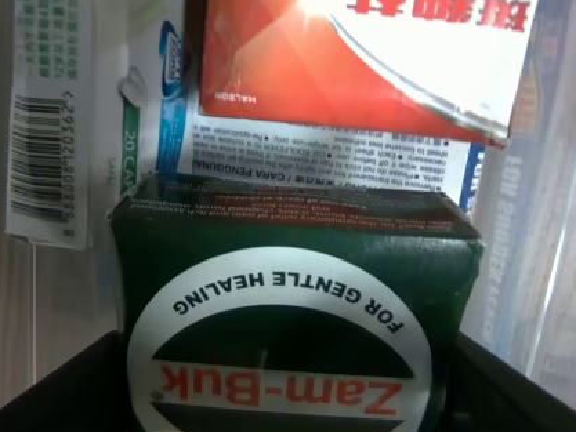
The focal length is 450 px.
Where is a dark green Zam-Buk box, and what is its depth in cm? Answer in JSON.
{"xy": [299, 286], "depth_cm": 7.7}
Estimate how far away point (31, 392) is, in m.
0.066
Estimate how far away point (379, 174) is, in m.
0.131
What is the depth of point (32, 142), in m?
0.092
